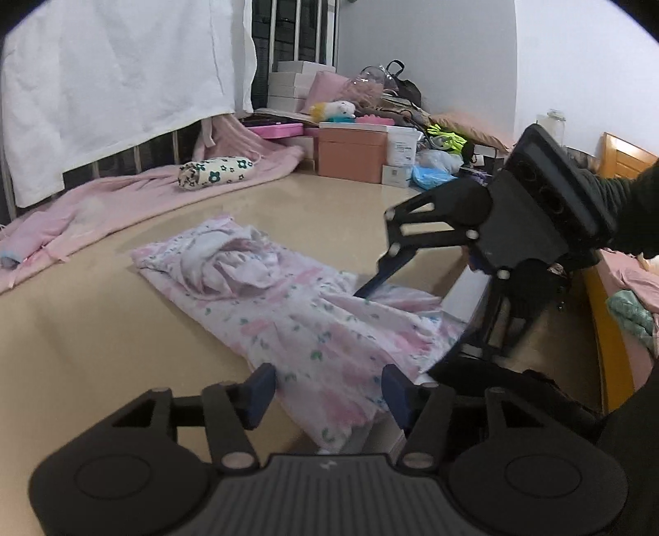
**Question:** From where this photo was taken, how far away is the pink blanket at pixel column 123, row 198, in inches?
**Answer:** 21.5 inches

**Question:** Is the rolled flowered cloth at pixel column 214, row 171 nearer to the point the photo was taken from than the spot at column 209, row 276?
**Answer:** nope

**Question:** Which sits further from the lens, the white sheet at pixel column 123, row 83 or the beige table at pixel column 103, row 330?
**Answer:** the white sheet

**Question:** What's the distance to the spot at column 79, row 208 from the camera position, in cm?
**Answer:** 42.8 centimeters

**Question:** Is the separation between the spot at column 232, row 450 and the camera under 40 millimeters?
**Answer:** nope

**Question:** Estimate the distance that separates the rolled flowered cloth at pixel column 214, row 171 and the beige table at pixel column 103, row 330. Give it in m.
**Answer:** 0.477 meters

